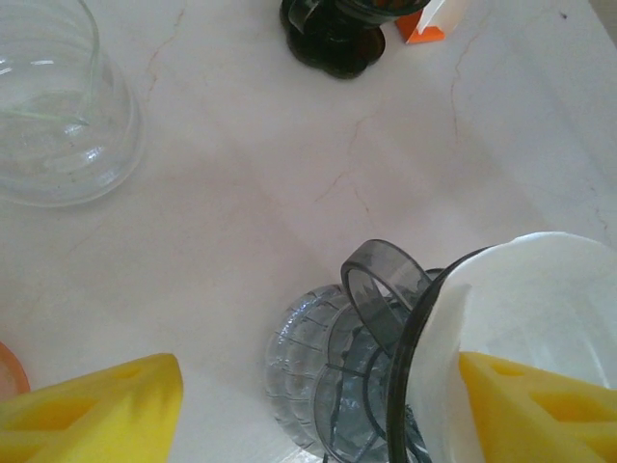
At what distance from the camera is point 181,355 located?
0.785 feet

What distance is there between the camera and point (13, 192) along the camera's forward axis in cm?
23.0

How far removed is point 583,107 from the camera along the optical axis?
43.1cm

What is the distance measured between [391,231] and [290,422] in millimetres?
162

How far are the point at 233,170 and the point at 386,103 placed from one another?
0.155 m

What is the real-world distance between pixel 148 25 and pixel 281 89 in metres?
0.110

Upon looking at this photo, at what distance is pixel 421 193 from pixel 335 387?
0.206m

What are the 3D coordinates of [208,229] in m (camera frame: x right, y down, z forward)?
(-0.070, -0.001, 0.264)

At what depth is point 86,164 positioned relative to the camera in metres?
0.247

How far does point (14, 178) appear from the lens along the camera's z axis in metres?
0.232

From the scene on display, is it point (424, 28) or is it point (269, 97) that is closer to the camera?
point (269, 97)

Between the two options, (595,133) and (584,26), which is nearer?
(595,133)

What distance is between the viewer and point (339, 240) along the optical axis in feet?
0.963

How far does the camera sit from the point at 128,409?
0.070 metres

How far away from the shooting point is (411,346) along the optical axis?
0.332 ft

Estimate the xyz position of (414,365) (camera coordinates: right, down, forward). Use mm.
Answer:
(28, 35, 99)

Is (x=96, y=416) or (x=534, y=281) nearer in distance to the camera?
(x=96, y=416)

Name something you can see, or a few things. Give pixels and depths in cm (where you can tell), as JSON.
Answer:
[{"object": "dripper", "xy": [371, 382], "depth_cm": 17.0}, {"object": "filter", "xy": [539, 298], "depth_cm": 12.5}, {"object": "clear glass vessel", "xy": [58, 125]}]
